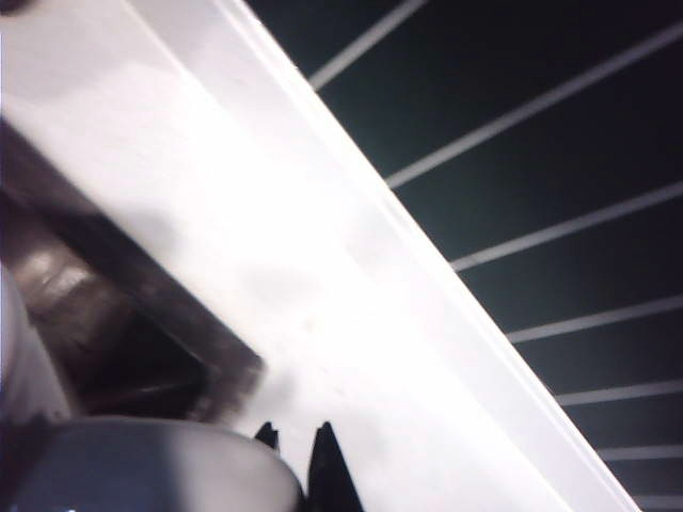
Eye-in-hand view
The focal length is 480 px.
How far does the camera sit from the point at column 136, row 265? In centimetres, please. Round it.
24
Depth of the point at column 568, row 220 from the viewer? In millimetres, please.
292
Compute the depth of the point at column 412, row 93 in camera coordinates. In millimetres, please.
268
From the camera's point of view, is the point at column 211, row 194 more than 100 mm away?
yes
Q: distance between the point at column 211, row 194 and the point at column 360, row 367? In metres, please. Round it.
0.15
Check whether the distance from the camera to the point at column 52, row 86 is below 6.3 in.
no
